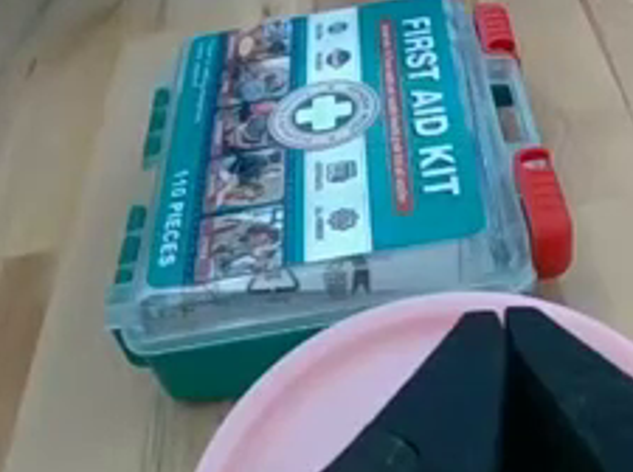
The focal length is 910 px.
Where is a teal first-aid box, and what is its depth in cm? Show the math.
Position in the image: (347, 178)
Opposite edges: (122, 245), (531, 120)
Span in pixels = √((531 − 122)² + (245 − 120)²) = 428 px
Physical span ≈ 14.1 cm
Depth = focal length × physical span / span in pixels = 910 × 14.1 / 428 = 30.0 cm
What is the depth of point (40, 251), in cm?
35.3
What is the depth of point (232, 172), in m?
0.295
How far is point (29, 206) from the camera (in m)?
0.375
